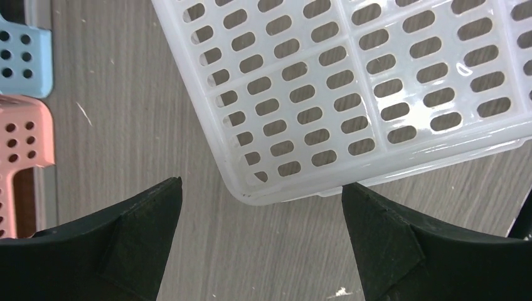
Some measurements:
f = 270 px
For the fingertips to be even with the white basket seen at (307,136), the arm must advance 6.3 cm.
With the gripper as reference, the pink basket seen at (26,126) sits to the left.
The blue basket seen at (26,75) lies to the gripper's left.
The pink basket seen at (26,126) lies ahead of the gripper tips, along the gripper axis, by 10.2 cm.
